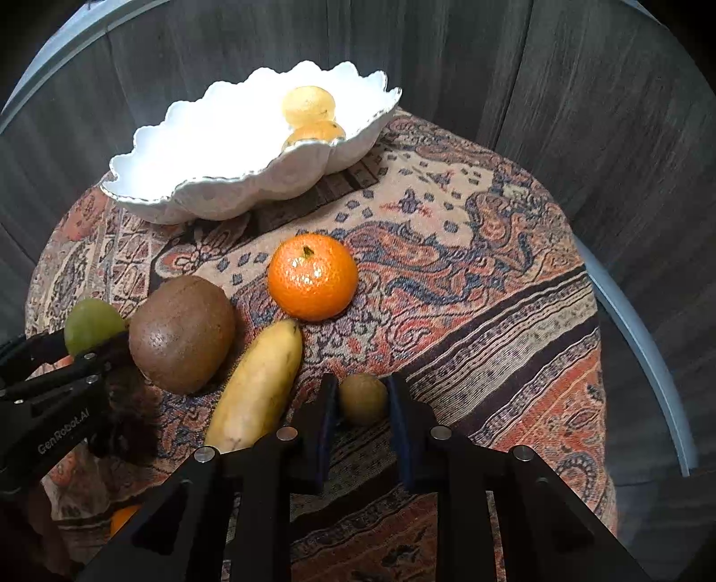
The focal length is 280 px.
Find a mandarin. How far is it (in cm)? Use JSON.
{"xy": [312, 269], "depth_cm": 12.7}
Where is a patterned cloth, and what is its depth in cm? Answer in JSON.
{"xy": [473, 300], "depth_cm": 15.8}
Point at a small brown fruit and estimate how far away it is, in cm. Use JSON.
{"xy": [361, 392], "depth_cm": 10.8}
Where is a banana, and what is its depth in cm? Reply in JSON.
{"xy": [254, 399], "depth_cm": 10.9}
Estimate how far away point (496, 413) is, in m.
0.125
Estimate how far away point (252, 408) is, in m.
0.107
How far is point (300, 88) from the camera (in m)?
0.212
